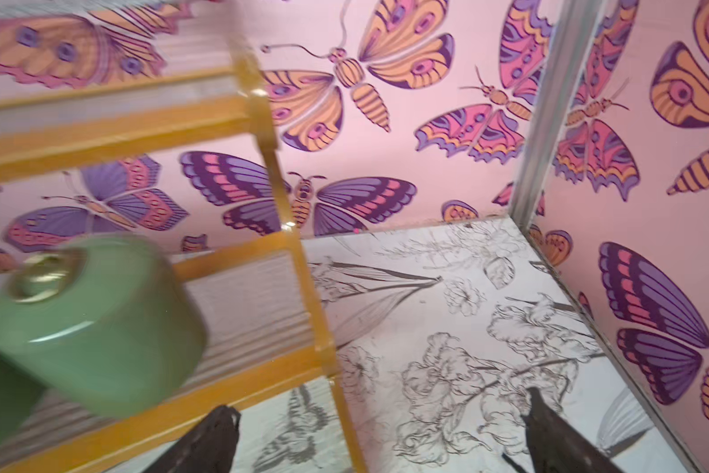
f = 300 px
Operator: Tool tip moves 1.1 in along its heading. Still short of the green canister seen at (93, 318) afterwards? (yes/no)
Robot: yes
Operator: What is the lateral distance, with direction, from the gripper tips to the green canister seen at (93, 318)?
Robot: left: 13.1 cm
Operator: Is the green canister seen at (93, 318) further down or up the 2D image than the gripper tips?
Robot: up
